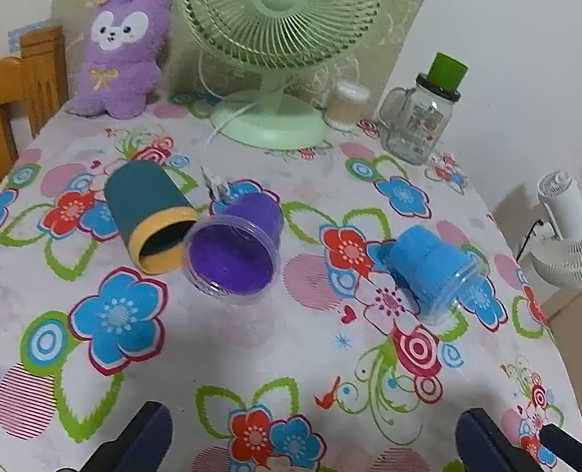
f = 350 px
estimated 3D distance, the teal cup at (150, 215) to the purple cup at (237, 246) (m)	0.094
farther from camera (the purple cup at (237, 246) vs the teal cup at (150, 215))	purple cup
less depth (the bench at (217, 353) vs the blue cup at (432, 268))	bench
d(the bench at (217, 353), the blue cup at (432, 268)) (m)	0.196
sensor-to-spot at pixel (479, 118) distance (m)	0.635
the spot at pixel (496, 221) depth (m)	0.864
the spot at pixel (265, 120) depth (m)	0.476
